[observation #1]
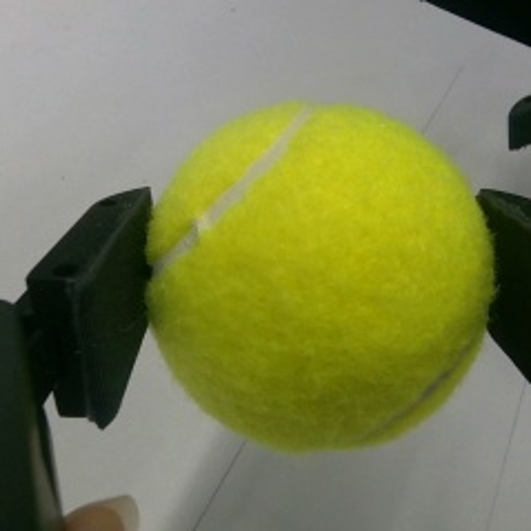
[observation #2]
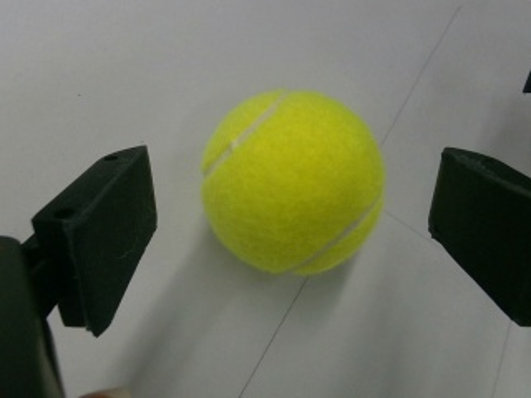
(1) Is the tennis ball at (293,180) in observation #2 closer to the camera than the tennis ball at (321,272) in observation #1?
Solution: No
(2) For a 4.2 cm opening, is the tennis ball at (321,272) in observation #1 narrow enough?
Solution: No
